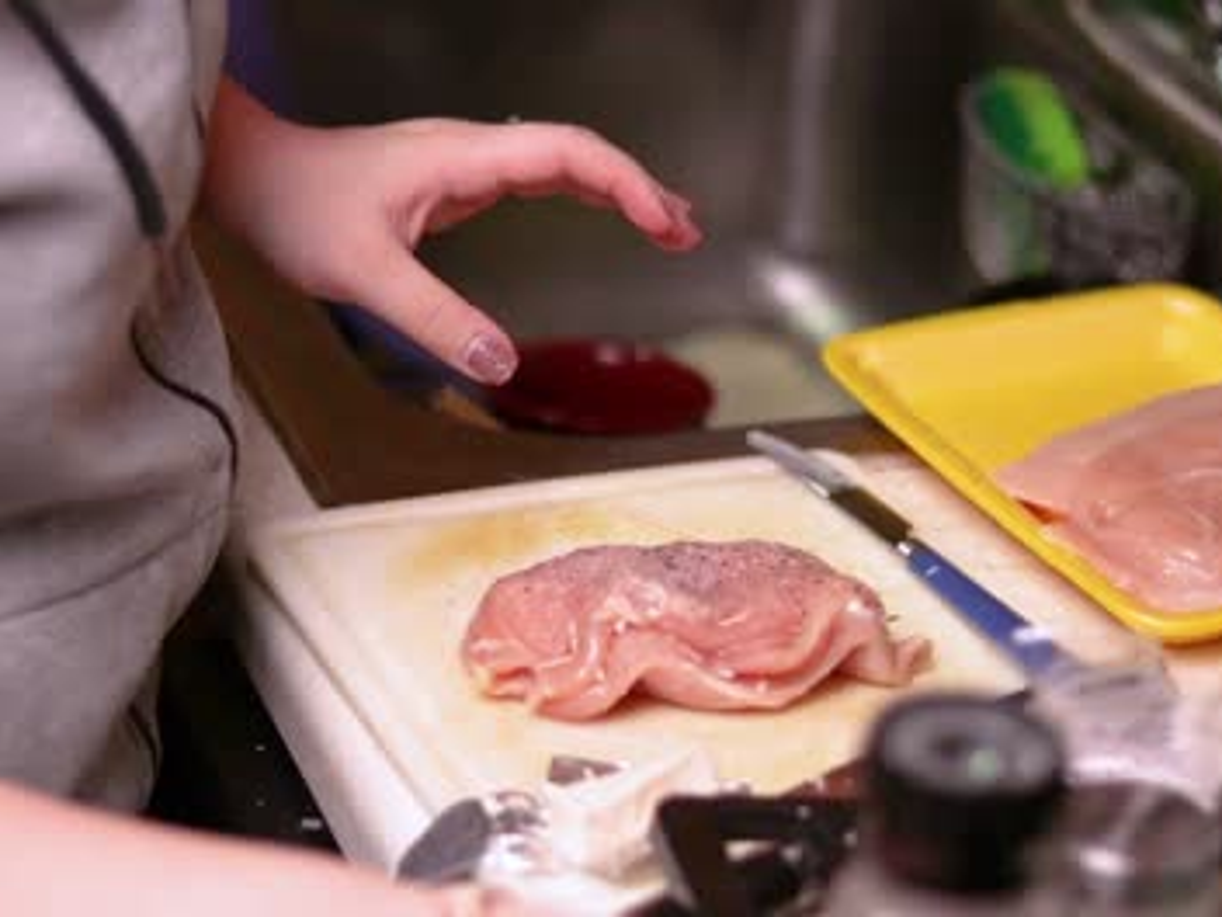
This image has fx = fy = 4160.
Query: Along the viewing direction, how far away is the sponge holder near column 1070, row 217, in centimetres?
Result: 200.8
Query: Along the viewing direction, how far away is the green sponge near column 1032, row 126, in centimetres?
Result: 206.8
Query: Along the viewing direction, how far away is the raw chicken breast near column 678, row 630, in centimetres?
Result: 155.9
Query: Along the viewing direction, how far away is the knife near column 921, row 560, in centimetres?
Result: 165.3
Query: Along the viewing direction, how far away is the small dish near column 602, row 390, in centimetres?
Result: 206.1
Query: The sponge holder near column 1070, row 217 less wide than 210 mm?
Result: Yes.
